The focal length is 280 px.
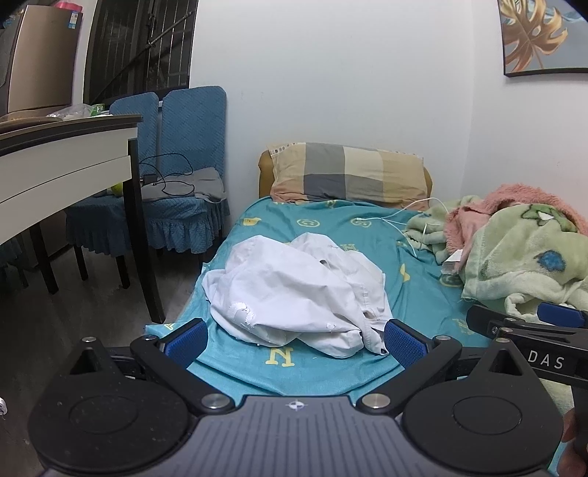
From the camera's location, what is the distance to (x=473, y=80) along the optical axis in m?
1.037

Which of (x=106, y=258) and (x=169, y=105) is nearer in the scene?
(x=169, y=105)

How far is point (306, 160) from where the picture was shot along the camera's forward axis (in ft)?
3.653

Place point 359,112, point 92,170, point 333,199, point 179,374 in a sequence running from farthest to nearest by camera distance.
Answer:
point 359,112
point 333,199
point 92,170
point 179,374

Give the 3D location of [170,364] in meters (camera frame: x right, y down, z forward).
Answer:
(-0.039, 0.034, 0.074)

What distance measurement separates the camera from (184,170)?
1277 millimetres

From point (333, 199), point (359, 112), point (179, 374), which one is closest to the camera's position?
point (179, 374)

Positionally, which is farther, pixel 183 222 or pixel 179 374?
pixel 183 222

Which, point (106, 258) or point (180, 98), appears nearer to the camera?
point (180, 98)

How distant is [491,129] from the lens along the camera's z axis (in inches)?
38.69

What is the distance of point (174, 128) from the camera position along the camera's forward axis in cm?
119.9

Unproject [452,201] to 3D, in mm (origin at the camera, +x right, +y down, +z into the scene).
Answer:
(569, -197, 870)

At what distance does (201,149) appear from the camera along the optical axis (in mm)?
1256

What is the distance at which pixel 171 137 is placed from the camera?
1212mm

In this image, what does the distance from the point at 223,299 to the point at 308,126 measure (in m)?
1.097

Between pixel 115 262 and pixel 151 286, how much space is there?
2.047 feet

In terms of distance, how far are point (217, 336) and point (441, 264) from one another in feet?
2.053

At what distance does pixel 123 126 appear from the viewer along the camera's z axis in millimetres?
583

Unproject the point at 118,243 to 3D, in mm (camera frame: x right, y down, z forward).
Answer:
(-766, -54, 1002)

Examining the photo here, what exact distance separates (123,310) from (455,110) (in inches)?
74.41

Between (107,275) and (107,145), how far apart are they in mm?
906

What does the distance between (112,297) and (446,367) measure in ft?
4.397

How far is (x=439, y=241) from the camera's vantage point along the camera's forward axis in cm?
71.5
